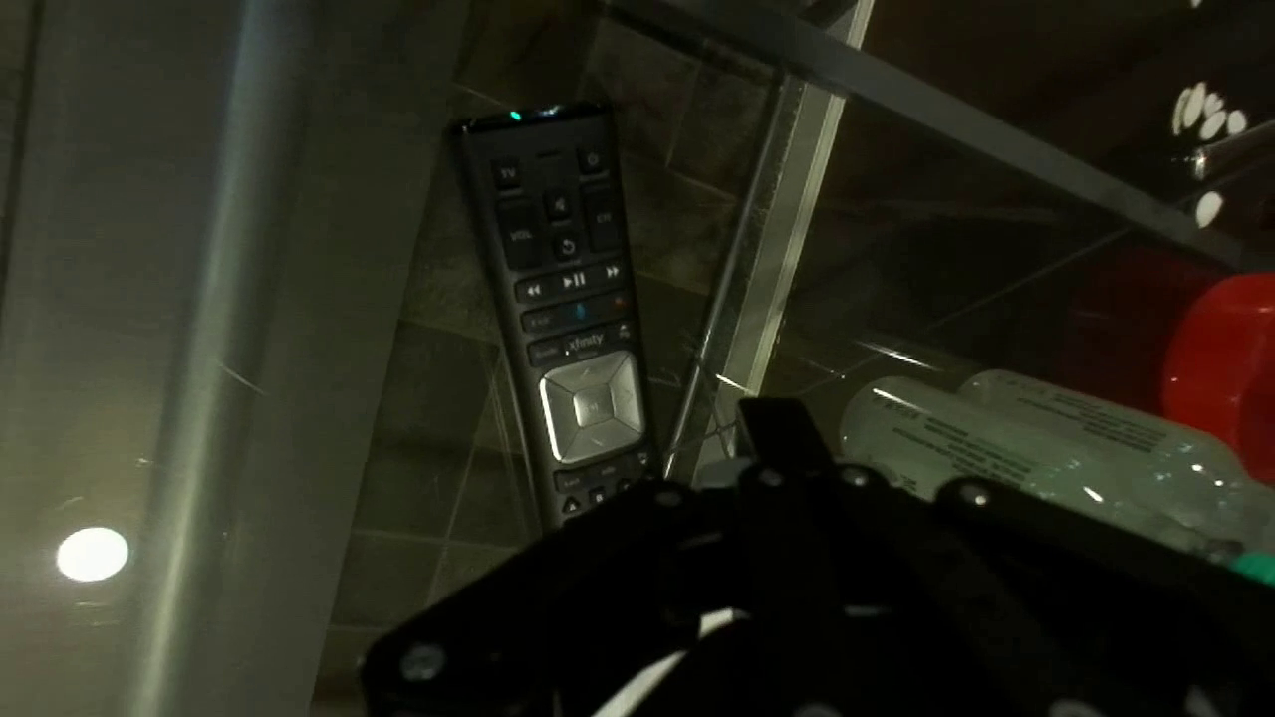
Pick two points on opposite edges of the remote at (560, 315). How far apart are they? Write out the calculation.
Actual span ≈ 4.4 cm
Opposite edges: (499, 326), (635, 303)
Span in the image = √((635 - 499)² + (326 - 303)²) = 138 px
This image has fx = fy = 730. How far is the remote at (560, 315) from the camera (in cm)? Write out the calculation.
Depth = focal length · actual span / span in the image = 730 · 4.4 / 138 = 23.3 cm
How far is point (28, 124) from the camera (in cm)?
19.0
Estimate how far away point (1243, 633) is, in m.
0.090
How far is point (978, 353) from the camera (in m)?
0.372
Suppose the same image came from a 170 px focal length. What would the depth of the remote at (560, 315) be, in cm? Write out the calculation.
Depth = focal length · actual span / span in the image = 170 · 4.4 / 138 = 5.4 cm
